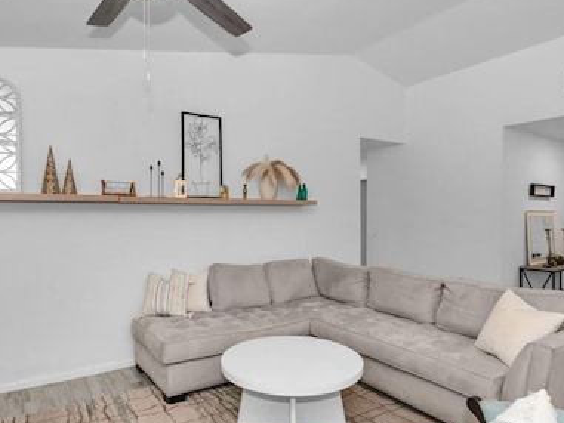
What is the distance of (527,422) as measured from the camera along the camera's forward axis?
1110mm

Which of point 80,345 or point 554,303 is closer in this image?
point 554,303

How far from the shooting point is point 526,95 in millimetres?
4430

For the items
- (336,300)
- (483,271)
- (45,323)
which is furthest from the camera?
(483,271)

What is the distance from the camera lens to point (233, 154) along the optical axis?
4.08 metres

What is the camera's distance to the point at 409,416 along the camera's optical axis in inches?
102

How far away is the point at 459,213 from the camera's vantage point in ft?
16.4

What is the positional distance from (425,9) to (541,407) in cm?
346

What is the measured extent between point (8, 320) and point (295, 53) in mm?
3584

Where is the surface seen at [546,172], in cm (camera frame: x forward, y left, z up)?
(541, -333, 48)

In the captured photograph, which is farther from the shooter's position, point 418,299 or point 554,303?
point 418,299

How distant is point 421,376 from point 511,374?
0.51 metres

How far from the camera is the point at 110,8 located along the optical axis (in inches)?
80.9

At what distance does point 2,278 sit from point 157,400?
4.82 ft

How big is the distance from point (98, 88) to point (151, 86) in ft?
1.48

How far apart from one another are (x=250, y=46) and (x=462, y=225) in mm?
3145

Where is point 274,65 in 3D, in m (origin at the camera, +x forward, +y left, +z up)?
(4.32, 0.09, 1.49)

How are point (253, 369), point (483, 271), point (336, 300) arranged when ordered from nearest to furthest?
1. point (253, 369)
2. point (336, 300)
3. point (483, 271)

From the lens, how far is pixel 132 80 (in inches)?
138

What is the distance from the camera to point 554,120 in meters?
4.40

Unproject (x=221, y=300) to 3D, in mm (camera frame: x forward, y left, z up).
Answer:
(3538, 543, -794)

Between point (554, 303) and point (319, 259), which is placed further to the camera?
point (319, 259)

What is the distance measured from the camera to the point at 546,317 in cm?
237
